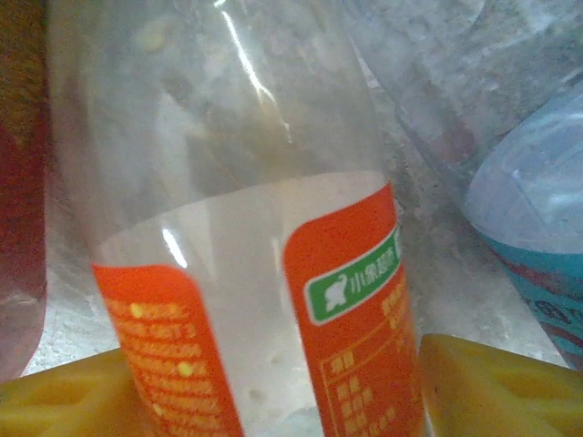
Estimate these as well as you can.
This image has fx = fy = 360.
The camera sees the surface at 503,60 at a depth of 9.0 centimeters.
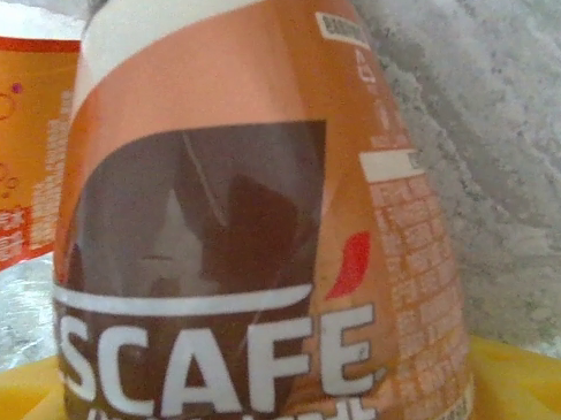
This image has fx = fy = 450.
The camera sees the surface at 400,88 at a depth of 8.4 centimeters.
